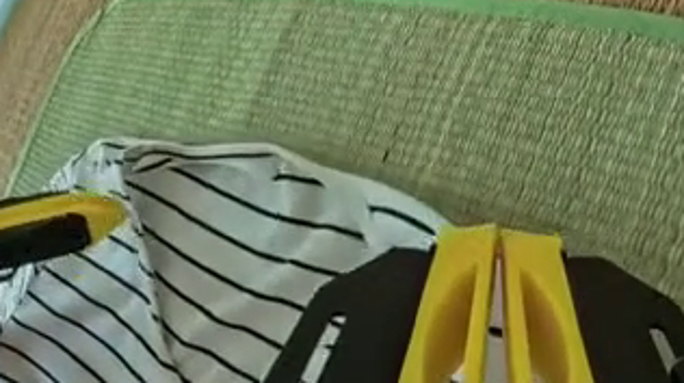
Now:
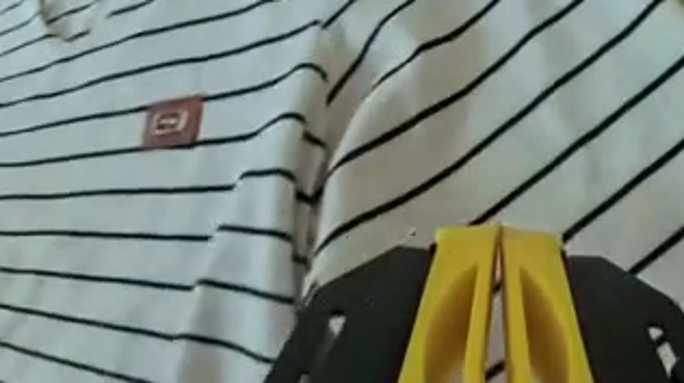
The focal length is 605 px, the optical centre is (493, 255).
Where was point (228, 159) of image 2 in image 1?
out of view
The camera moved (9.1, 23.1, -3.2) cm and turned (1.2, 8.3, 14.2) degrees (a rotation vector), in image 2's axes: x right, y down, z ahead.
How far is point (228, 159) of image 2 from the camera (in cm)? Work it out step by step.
Same point in image 1: out of view, so can't triangulate
Estimated depth ≈ 23.3 cm
